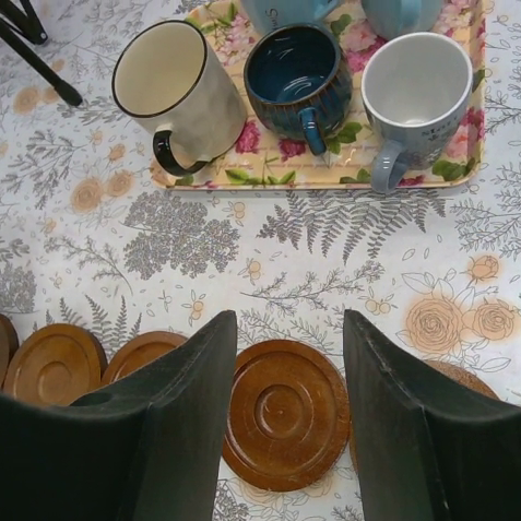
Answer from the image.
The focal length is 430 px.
Q1. quick one: in the image, would the coaster at <286, 434> go down or up to get to the light blue cup at <400, 19>?
A1. up

Q2. As seen in the frame, on which horizontal side of the fingertips is the grey-blue cup at <417, 81>?
A2. right

Q3. Getting the light blue cup at <400, 19> to the coaster at <286, 434> means moving it which way on screen, right or left?
A3. left

Q4. Against the grey-blue cup at <417, 81>, is the coaster at <286, 434> down or up in the picture?
A4. down

